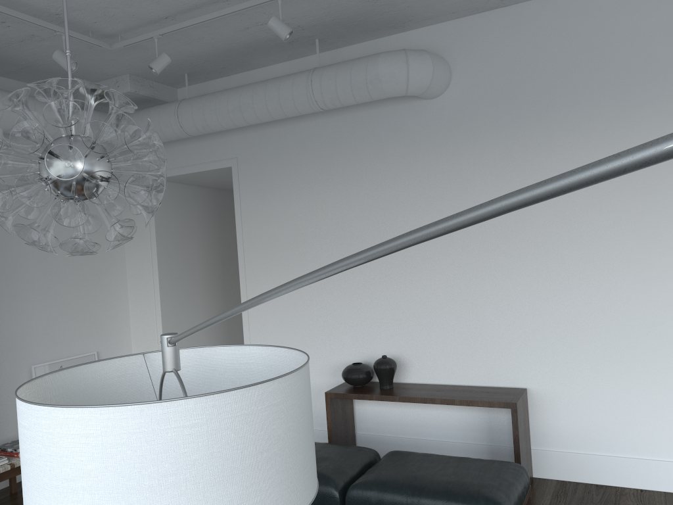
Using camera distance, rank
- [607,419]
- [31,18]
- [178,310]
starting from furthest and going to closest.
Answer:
1. [178,310]
2. [607,419]
3. [31,18]

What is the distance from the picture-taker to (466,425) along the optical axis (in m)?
4.20

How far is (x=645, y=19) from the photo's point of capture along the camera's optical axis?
3607 mm

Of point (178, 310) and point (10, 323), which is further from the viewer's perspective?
point (178, 310)

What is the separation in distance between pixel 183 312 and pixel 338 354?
1926mm

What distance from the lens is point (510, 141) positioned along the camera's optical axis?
400cm

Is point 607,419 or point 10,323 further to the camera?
point 10,323

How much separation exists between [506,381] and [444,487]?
56.5 inches

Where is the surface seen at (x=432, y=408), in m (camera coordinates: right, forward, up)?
(0.71, 4.32, -1.15)

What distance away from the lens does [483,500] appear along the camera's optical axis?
2685 mm

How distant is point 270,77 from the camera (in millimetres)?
4872

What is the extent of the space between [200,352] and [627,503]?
3.39 meters

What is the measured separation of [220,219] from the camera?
641 cm

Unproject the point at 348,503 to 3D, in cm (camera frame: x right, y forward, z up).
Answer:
(6, 296, -128)

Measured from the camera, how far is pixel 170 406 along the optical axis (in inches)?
27.8

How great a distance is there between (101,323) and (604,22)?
15.5 ft

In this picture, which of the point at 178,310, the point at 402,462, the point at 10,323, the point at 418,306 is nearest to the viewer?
the point at 402,462

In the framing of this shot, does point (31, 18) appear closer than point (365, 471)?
No

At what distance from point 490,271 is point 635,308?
931 millimetres

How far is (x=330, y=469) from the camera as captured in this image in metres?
3.16

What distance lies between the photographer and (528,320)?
398 centimetres

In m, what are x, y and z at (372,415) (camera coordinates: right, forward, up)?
(0.28, 4.54, -1.27)

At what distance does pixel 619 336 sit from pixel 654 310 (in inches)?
10.3
